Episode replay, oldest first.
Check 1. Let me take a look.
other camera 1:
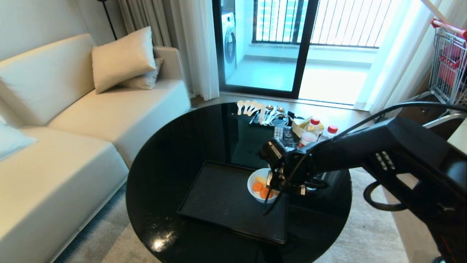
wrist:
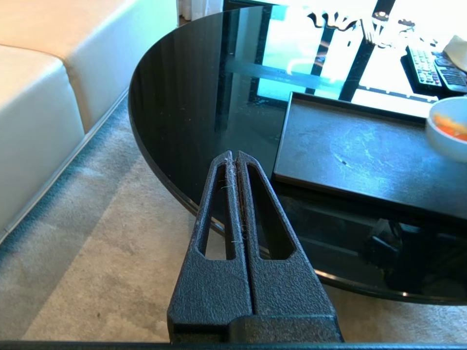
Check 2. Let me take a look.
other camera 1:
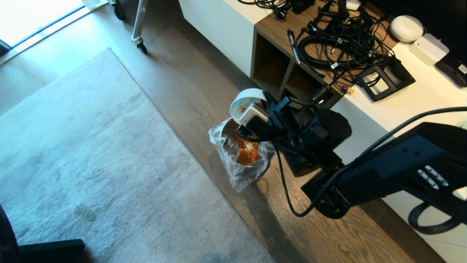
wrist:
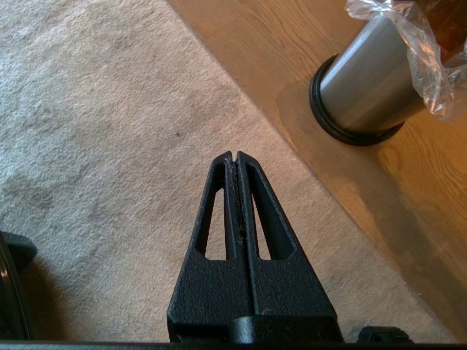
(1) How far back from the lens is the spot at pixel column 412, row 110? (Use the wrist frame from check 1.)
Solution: 69.4 cm
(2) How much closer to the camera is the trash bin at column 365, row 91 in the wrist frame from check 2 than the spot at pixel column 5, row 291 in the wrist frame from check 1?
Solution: 13.3 cm
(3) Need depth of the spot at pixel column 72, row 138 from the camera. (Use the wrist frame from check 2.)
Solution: 70.0 cm
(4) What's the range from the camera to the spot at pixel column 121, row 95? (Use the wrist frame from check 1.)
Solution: 113.3 cm
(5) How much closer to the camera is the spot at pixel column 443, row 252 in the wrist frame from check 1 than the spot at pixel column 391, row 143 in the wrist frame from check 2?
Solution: 32.8 cm
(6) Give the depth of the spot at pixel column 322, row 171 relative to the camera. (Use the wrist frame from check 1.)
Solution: 52.9 cm
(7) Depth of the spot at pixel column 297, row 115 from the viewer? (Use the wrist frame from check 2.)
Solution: 77.2 cm
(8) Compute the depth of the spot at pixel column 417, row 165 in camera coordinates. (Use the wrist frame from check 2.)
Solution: 77.4 cm
